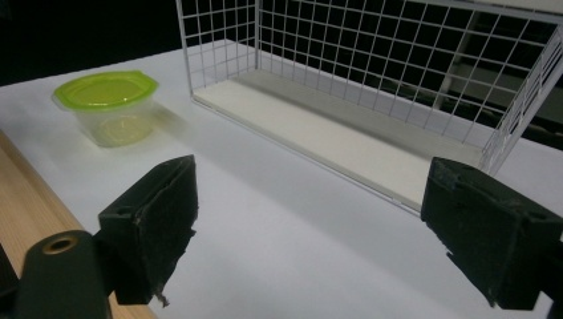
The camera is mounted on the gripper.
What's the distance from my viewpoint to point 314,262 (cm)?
24.3 centimetres
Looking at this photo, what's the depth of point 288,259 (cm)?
24.4 centimetres
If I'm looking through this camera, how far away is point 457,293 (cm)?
22.8 centimetres
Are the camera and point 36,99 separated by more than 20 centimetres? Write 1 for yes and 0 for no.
1
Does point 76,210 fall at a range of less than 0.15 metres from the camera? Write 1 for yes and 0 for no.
0
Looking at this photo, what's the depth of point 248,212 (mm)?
283 millimetres
